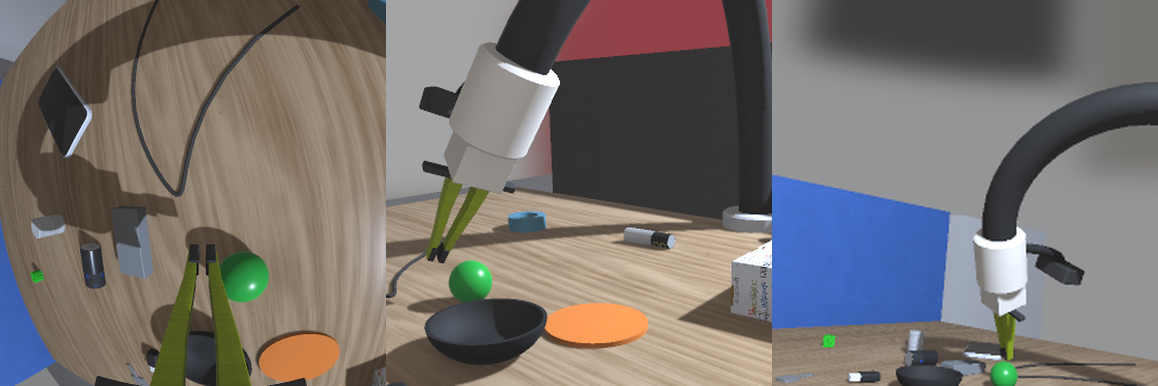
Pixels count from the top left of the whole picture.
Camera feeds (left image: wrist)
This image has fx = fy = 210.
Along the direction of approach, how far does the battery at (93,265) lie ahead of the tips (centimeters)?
roughly 3.7 cm
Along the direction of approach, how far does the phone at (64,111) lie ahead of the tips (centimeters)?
roughly 14.8 cm
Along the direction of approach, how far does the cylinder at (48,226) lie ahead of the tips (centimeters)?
roughly 6.9 cm
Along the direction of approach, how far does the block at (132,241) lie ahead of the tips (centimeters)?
roughly 4.0 cm
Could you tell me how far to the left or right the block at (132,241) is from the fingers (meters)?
0.065 m to the left
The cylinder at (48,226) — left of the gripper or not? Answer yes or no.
yes
